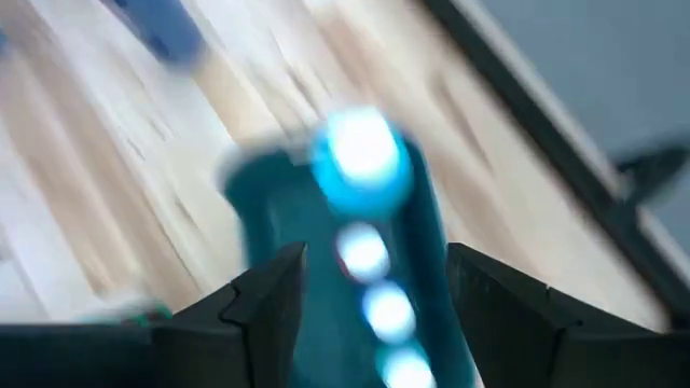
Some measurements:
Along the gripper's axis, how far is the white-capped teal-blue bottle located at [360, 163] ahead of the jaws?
5.2 cm.

